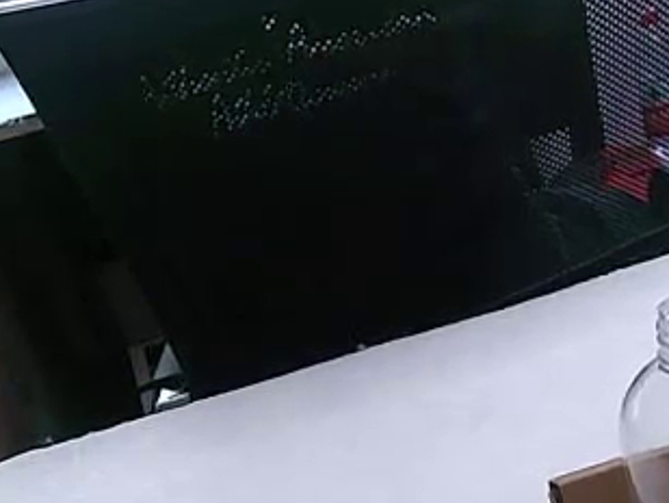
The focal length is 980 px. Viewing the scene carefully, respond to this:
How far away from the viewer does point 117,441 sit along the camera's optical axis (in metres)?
0.524

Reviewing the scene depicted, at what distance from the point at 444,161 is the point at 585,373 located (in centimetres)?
30.2

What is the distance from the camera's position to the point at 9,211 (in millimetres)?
2227

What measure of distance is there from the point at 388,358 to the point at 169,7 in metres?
0.256

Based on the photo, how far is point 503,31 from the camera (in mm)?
658

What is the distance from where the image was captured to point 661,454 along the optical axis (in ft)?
0.754

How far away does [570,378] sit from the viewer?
0.439m

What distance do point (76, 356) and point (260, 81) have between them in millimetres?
1822

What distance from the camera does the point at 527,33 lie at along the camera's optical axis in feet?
2.171

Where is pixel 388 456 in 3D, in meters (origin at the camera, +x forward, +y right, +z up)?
(0.430, 0.024, -0.091)

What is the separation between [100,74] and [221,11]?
84 millimetres

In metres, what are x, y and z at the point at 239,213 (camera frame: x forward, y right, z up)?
(0.708, -0.067, 0.026)

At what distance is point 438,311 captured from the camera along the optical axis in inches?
30.98

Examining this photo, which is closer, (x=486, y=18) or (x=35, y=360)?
(x=486, y=18)

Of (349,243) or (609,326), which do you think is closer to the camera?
(609,326)

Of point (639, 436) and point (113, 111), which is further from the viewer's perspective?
point (113, 111)

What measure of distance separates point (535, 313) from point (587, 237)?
0.278 metres

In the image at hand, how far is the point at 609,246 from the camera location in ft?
2.540

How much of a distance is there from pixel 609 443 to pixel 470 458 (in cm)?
5.9

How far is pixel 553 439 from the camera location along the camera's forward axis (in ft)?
1.318

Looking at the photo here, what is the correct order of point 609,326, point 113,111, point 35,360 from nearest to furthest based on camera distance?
point 609,326 → point 113,111 → point 35,360

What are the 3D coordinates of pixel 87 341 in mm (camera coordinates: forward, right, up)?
(2337, -571, -212)

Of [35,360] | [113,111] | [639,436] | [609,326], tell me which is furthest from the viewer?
[35,360]
